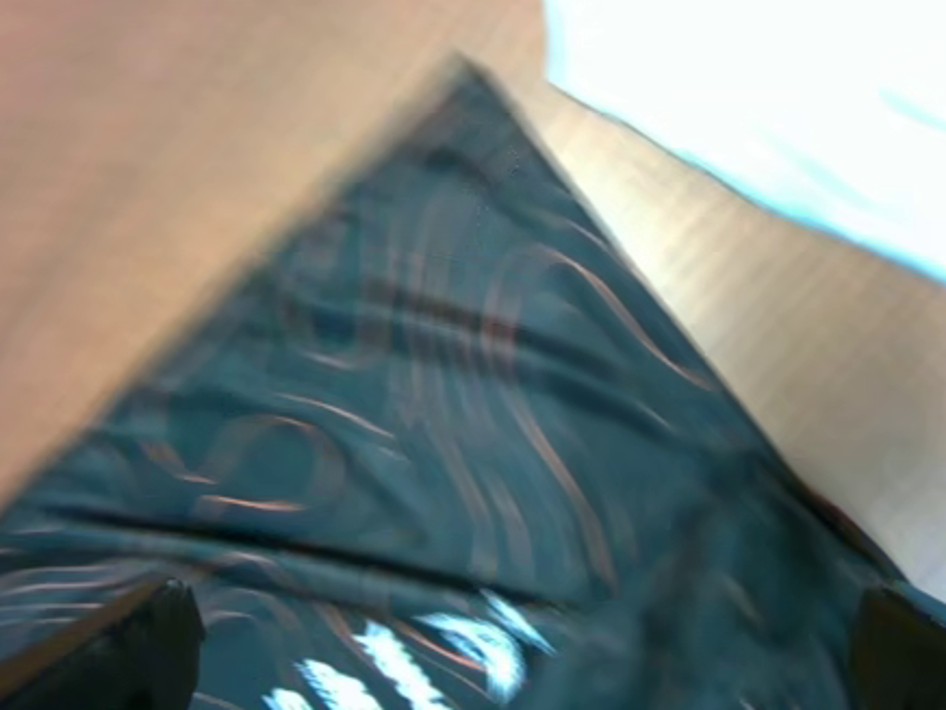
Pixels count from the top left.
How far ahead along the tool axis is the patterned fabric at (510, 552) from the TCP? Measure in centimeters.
approximately 16.1cm
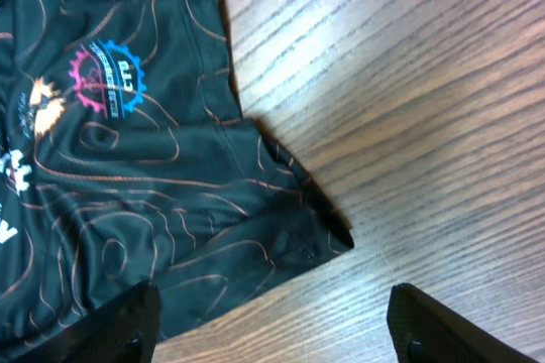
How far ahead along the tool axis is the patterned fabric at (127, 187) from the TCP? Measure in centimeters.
approximately 9.9cm
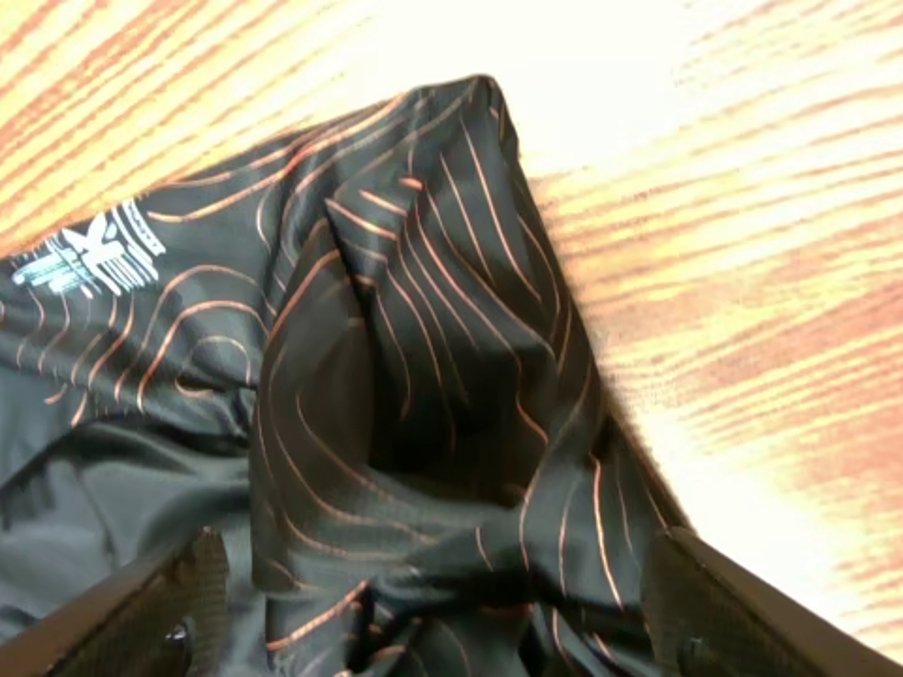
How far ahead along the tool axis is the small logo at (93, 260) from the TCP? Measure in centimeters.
approximately 14.4cm
